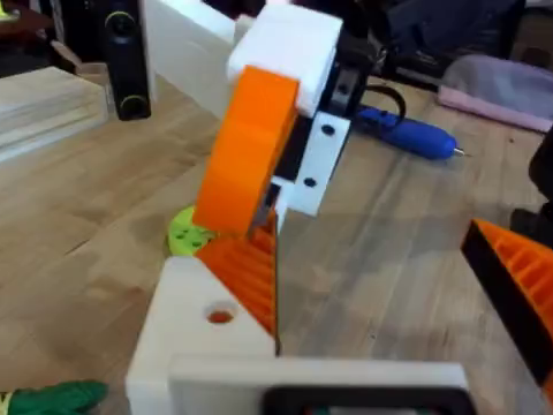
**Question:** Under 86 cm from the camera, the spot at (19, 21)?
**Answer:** No

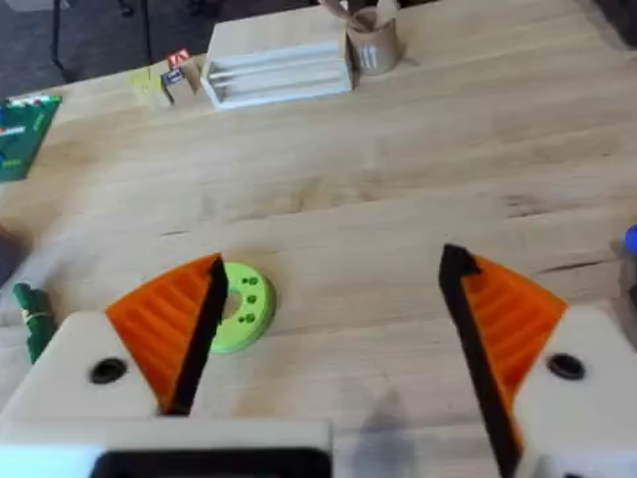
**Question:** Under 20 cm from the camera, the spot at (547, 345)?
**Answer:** Yes

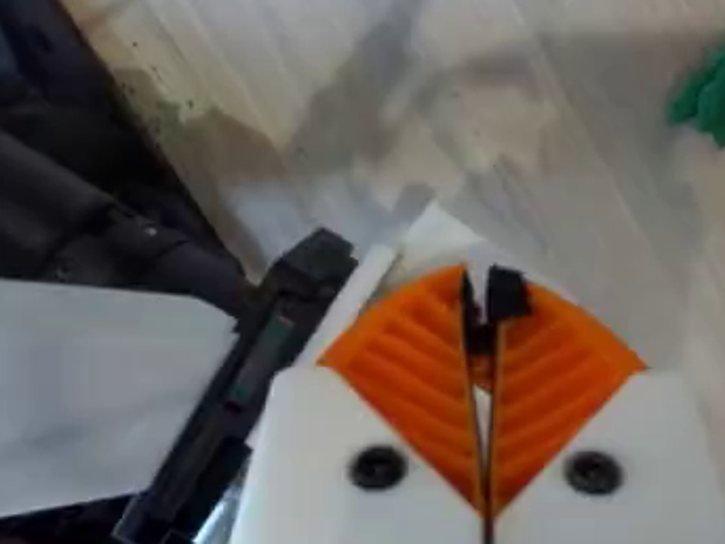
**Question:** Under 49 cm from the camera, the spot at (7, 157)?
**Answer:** Yes

